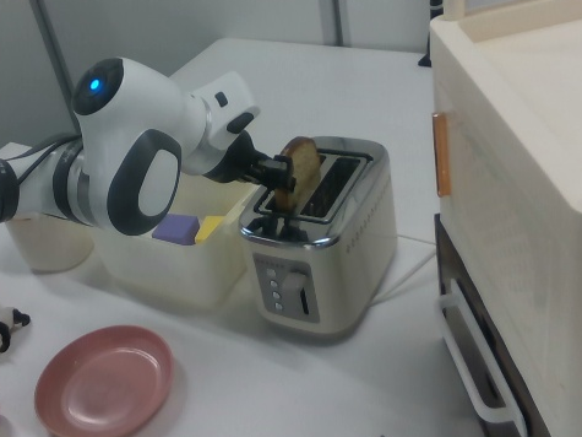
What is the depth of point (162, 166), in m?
0.764
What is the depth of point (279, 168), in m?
0.909
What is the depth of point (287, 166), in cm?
91.0
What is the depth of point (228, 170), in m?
0.884
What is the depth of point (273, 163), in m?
0.912
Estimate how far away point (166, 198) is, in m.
0.777
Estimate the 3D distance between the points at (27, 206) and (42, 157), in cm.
5.6
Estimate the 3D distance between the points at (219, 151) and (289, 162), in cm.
11.0
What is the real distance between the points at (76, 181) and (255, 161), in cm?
23.6
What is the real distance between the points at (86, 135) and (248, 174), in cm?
24.9
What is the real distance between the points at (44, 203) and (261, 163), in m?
0.269
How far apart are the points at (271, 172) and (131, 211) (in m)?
0.263
